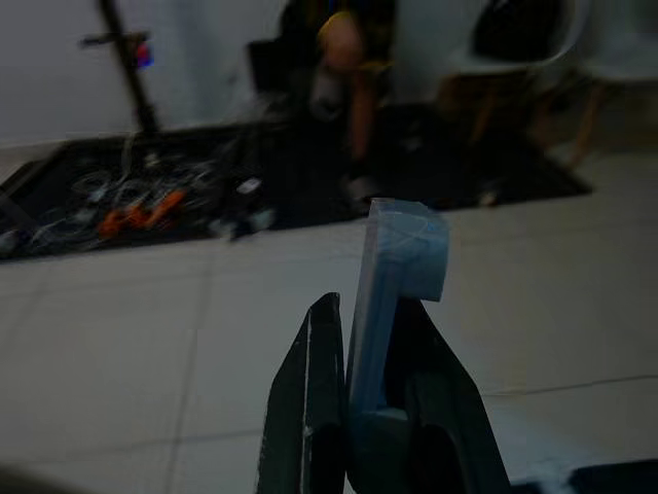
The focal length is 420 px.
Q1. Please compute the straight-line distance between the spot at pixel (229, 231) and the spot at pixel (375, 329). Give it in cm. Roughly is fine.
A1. 132 centimeters

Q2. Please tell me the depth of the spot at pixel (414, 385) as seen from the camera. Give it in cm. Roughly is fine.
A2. 7 centimeters

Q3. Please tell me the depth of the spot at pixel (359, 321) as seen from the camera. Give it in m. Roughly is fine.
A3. 0.07 meters

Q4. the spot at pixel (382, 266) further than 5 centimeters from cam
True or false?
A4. True

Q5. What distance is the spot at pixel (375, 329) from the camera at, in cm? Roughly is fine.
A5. 7 centimeters

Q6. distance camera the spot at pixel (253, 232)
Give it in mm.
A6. 1398 millimeters

